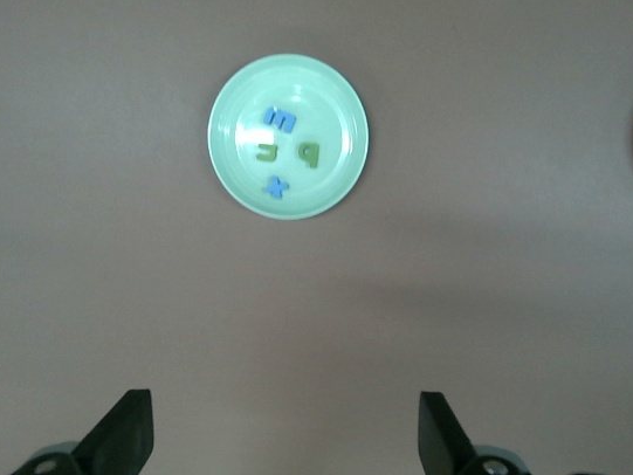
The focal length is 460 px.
[request] Tell me the distance from the viewpoint to the point at (x=400, y=110). Report lengths in mm. Reply in plain English.
[reply] It's about 588 mm away.
[request] Any idea how far the point at (x=594, y=61) is from the point at (x=36, y=286) (mm)? Reply in plain English.
[reply] Around 799 mm.
[request] camera to the green plate at (x=229, y=101) distance pls
Report lengths in mm. Reply in plain English.
[reply] It's about 569 mm away.
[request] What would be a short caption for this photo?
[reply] Toy letters on a mint-green plate
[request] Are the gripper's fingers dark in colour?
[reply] Yes, both fingers are dark, close to black.
[request] What is the distance between the point at (x=31, y=129) and the green plate at (x=229, y=101), measured point to point (mm)? Reply in plain English.
[reply] Best guess: 267 mm.
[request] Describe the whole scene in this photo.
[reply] A round mint-green plate sits on a plain greyish surface, holding four small letter-shaped pieces, two blue and two green. Two dark gripper fingers reach in from the bottom edge of the photo.
